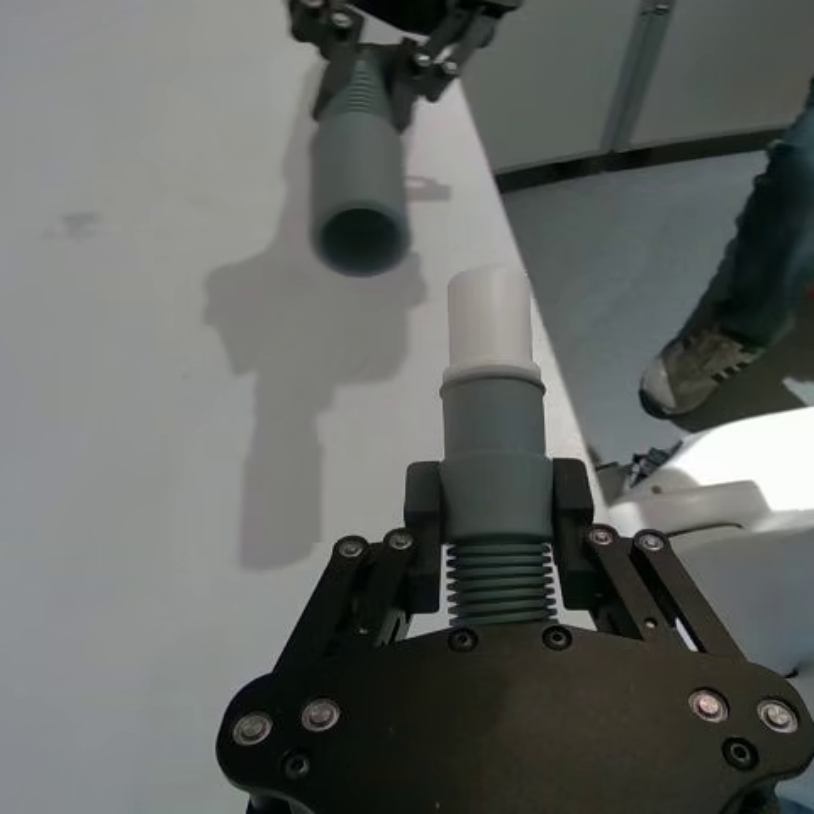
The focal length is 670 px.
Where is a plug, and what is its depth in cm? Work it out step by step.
Position in the image: (490, 316)
Edge pixels: (444, 446), (544, 445)
Span in the image = √((544 − 444)² + (446 − 445)²) = 100 px
True span ≈ 2.6 cm
Depth = focal length × true span / span in the image = 670 × 2.6 / 100 = 17.4 cm
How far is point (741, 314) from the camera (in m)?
1.048
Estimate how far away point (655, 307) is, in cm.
128.3
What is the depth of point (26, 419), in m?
0.272
